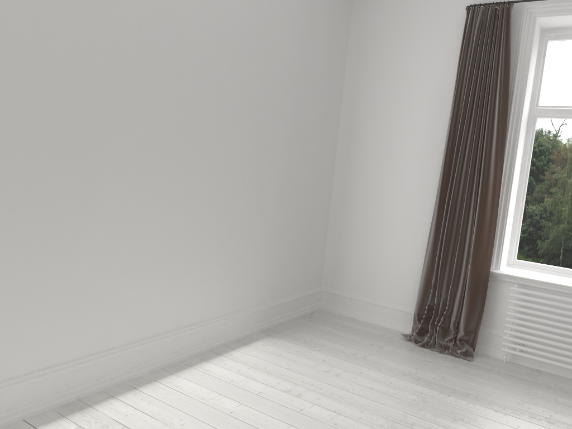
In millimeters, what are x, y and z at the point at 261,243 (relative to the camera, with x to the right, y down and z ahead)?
(-187, 222, 3821)

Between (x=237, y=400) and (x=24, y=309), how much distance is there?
1204mm

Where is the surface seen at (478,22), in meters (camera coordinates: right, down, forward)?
(1.48, -1.47, 3.81)

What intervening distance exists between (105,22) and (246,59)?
3.68ft

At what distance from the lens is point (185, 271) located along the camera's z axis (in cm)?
316

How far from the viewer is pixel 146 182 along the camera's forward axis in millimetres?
2802

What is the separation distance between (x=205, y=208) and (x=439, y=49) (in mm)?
2372

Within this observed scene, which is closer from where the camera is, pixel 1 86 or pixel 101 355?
pixel 1 86

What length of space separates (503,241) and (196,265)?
7.79 feet

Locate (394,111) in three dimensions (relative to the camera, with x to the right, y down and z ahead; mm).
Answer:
(943, -895, 4300)

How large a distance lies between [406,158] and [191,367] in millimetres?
2452

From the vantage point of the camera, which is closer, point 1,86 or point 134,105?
point 1,86

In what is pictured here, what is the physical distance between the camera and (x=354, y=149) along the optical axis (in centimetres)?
452

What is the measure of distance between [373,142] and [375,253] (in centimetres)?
99

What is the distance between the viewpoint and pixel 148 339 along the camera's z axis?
297 centimetres

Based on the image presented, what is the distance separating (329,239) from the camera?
4.69m

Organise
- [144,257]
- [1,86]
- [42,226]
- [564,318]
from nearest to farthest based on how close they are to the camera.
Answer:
1. [1,86]
2. [42,226]
3. [144,257]
4. [564,318]

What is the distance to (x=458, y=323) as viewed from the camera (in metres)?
3.93

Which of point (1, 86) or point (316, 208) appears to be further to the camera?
point (316, 208)

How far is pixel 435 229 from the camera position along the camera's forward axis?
158 inches

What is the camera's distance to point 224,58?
3.19 metres

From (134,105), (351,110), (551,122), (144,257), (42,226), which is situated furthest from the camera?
(351,110)

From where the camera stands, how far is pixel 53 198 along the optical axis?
7.71 feet
